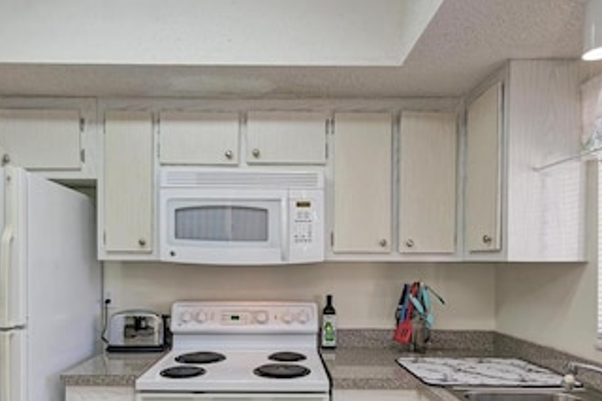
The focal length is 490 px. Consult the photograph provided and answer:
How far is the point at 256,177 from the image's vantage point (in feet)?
7.59

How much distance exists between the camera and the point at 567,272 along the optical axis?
204 cm

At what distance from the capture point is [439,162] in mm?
2424

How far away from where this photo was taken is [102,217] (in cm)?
229

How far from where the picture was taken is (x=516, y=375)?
188 cm

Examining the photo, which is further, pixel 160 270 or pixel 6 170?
pixel 160 270

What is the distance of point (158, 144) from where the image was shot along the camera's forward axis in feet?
7.71

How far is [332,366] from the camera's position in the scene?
2.06 m

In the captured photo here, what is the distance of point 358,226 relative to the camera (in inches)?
93.8

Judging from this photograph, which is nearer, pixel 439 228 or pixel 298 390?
pixel 298 390

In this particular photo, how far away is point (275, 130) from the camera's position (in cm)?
240

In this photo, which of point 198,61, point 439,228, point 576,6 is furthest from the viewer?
point 439,228

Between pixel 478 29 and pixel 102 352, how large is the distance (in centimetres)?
212

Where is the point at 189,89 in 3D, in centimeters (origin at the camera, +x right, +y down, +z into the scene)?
(-52, -49, 230)

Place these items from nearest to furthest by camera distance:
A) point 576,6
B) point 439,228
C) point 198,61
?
1. point 576,6
2. point 198,61
3. point 439,228

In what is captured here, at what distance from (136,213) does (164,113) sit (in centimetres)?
49

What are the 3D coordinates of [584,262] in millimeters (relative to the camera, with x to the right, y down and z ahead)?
(1088, 254, 1950)

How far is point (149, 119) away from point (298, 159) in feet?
2.39

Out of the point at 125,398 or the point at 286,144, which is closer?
the point at 125,398

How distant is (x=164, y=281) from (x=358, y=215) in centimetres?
107

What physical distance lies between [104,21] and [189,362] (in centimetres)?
144

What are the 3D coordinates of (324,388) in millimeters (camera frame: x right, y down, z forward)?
(86, 727, 1813)

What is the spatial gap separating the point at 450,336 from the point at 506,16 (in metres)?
1.58
